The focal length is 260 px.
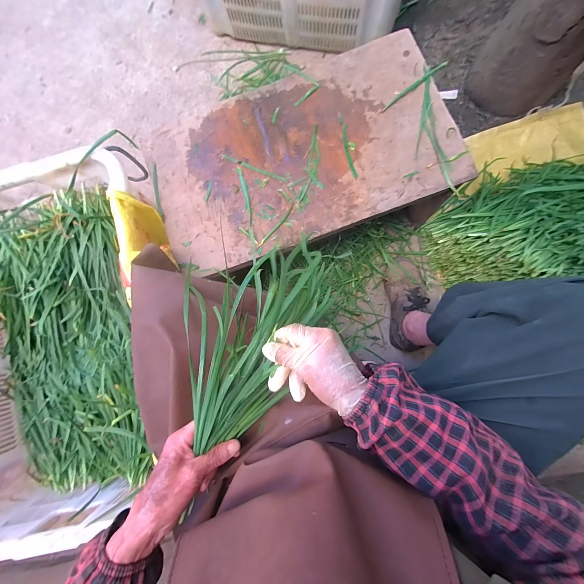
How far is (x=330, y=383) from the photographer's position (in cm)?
27.1

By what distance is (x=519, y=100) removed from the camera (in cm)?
71.3

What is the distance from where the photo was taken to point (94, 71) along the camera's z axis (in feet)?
2.98

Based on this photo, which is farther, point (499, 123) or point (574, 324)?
point (499, 123)

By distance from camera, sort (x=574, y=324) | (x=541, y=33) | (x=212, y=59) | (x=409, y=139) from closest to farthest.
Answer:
(x=574, y=324) < (x=409, y=139) < (x=541, y=33) < (x=212, y=59)

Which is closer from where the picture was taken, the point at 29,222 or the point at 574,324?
the point at 574,324

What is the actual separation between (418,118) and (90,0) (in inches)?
51.59

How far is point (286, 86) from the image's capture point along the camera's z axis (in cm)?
54.8

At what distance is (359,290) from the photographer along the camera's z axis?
755 millimetres

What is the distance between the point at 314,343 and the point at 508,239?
57.2 centimetres

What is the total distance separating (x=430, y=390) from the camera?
39.7 centimetres

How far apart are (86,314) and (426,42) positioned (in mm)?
1278

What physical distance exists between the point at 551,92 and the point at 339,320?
2.780 ft

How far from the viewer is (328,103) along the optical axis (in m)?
0.54

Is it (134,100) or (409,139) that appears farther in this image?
(134,100)

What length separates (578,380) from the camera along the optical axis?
260mm

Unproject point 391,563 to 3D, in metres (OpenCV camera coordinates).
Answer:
(0.068, 0.186, 0.175)

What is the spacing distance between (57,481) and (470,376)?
32.55 inches

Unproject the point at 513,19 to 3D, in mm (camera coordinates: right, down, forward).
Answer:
(526, -648, 608)

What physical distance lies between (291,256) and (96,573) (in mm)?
389

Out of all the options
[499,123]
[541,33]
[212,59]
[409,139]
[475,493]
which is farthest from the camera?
[212,59]

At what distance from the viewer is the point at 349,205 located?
513 mm

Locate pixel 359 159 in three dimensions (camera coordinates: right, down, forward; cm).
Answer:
(13.8, -27.0, 52.0)
